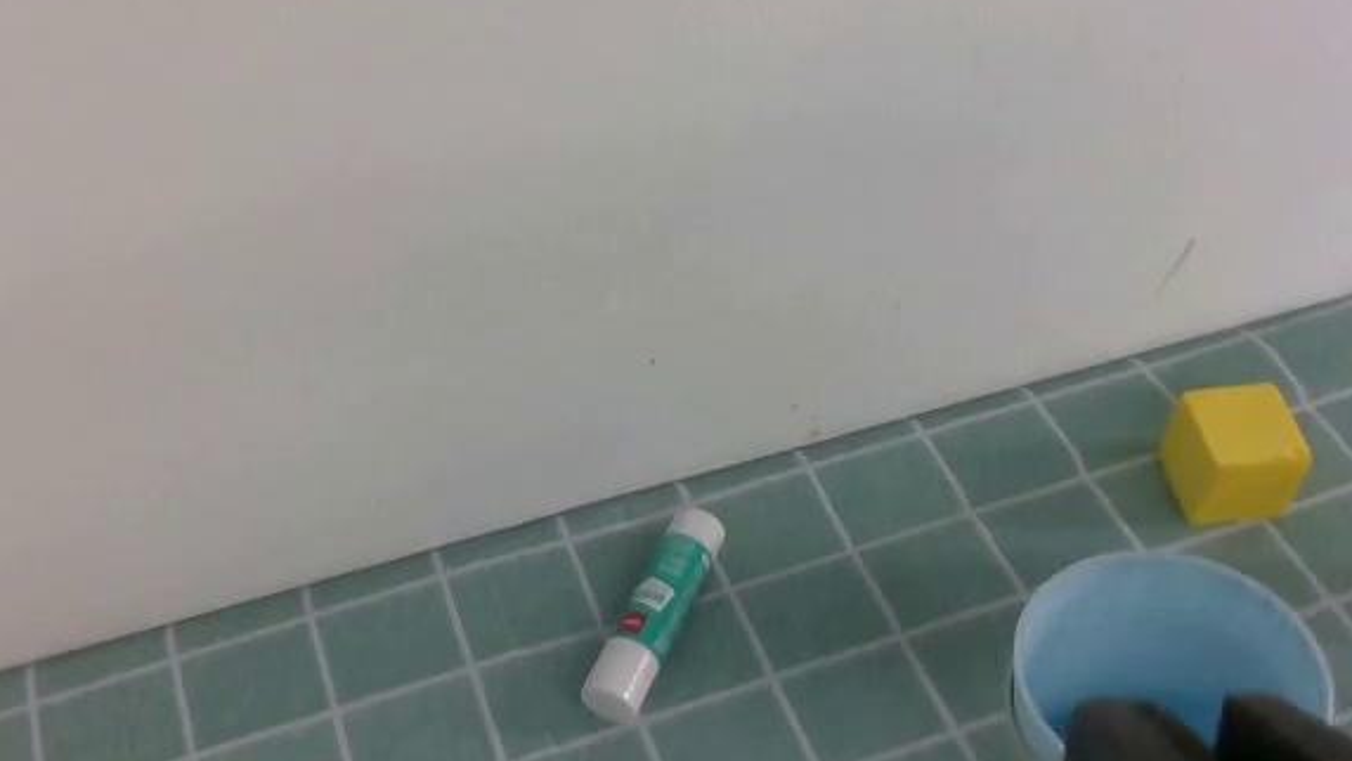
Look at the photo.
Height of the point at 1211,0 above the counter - 17.4 cm
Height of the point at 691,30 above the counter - 20.6 cm
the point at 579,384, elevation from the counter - 7.0 cm
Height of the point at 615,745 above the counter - 0.0 cm
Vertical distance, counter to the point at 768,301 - 8.8 cm
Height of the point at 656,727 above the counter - 0.0 cm
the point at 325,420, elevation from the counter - 8.6 cm
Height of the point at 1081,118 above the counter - 13.7 cm
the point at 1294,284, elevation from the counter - 2.0 cm
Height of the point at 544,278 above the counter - 12.6 cm
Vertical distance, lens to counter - 42.6 cm
